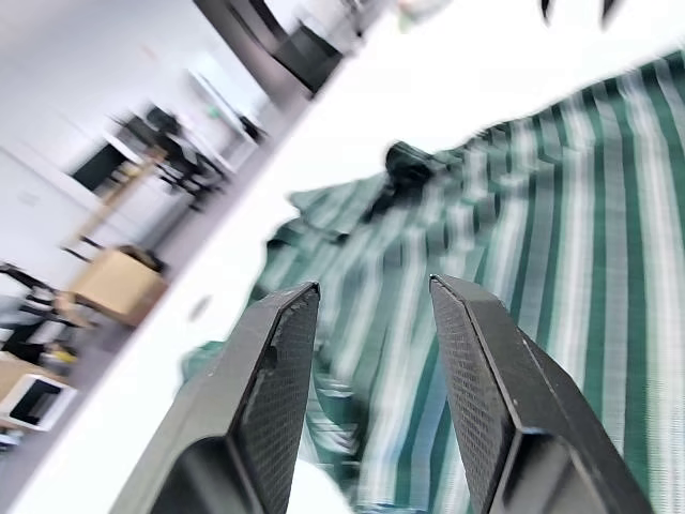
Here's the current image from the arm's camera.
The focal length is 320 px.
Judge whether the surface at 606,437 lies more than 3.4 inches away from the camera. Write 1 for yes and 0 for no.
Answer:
0
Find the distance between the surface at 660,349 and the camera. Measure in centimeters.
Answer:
around 15.0 centimeters
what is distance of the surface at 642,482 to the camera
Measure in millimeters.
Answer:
around 124 millimeters
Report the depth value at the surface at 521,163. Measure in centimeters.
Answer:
around 27.8 centimeters
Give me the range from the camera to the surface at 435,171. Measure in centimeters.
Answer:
around 34.5 centimeters
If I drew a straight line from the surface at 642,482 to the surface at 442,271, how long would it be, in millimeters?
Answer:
around 161 millimeters
